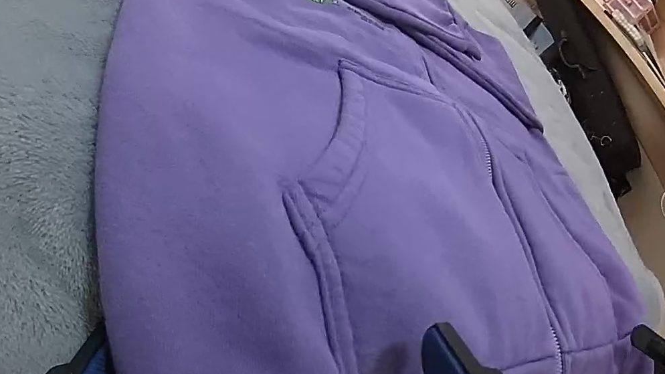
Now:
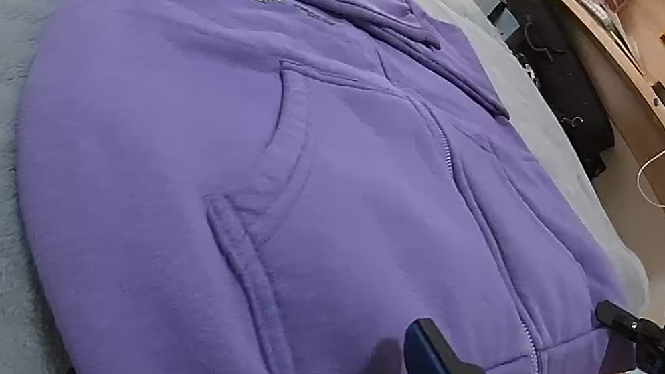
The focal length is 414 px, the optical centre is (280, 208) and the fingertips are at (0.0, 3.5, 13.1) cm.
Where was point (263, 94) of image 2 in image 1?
[324, 91]
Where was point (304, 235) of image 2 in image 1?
[364, 226]
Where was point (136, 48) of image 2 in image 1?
[209, 38]
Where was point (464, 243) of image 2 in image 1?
[502, 247]
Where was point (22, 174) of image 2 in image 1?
[103, 150]
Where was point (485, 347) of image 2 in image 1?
[517, 345]
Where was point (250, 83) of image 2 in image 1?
[311, 80]
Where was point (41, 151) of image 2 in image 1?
[123, 129]
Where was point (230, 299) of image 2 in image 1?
[299, 279]
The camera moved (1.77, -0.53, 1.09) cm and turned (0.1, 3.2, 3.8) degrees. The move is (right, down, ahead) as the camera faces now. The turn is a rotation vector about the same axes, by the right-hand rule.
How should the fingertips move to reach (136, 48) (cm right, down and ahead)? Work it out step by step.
In image 1: (209, 38)
Lens distortion: too large to triangulate
Estimated depth ≈ 18.2 cm
Right of the camera ≈ -7.0 cm
Down from the camera ≈ -7.8 cm
From the fingertips = (right, down, depth) - fingertips = (-7.0, -7.8, 18.2) - (0.0, 3.5, 13.1) = (-7.0, -11.3, 5.1) cm
Would closing now pinch that exact spot? no
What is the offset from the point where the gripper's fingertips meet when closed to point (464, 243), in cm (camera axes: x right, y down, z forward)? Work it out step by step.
In image 1: (502, 247)
Lens distortion: too large to triangulate
Estimated depth ≈ 21.3 cm
Right of the camera ≈ 10.2 cm
Down from the camera ≈ 1.9 cm
From the fingertips = (right, down, depth) - fingertips = (10.2, 1.9, 21.3) - (0.0, 3.5, 13.1) = (10.2, -1.6, 8.2) cm
Would closing now pinch that exact spot? no
